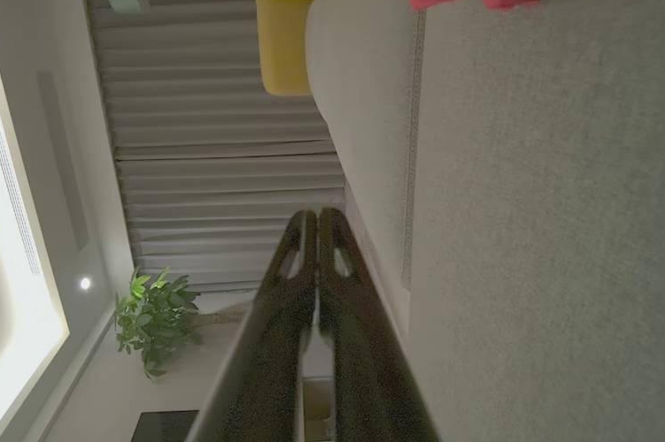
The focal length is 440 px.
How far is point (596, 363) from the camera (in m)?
0.158
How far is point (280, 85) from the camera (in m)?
2.852
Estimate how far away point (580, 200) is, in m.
0.163
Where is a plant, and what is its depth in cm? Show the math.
Position in the image: (158, 310)
Edges: (117, 329), (193, 320)
Size in pixels = sqrt((193 - 117)^2 + (329 - 320)^2) = 77 px
True size: about 58.0 cm
Distance = focal length * true size / size in pixels = 440 * 58.0 / 77 = 331.4 cm
